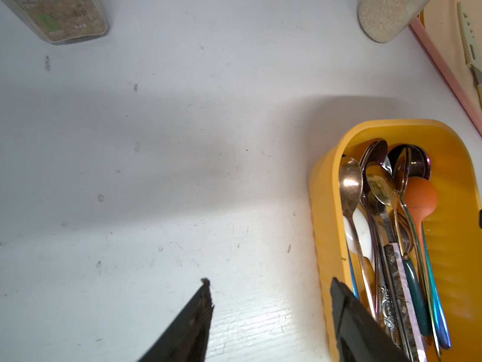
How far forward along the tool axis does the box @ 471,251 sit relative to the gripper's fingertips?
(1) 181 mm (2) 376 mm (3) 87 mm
(3)
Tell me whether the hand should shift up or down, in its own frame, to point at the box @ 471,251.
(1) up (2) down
(2)
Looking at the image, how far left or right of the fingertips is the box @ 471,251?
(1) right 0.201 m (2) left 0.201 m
(1)
